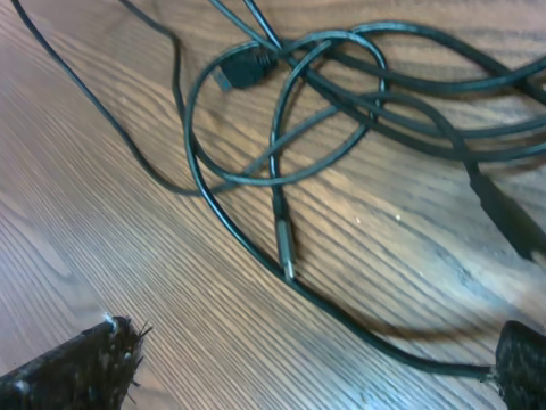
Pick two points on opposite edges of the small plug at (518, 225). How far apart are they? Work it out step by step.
Physical size ≈ 1.2 cm
Opposite edges: (505, 238), (529, 216)
Apparent size = √((529 - 505)² + (238 - 216)²) = 33 px
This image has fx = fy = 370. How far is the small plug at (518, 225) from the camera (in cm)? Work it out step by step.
Depth = focal length · physical size / apparent size = 370 · 1.2 / 33 = 13.5 cm
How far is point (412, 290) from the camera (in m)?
0.159
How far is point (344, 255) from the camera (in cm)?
17.7
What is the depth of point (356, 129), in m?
0.181
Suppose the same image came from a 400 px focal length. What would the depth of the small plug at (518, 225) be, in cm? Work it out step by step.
Depth = focal length · physical size / apparent size = 400 · 1.2 / 33 = 14.5 cm
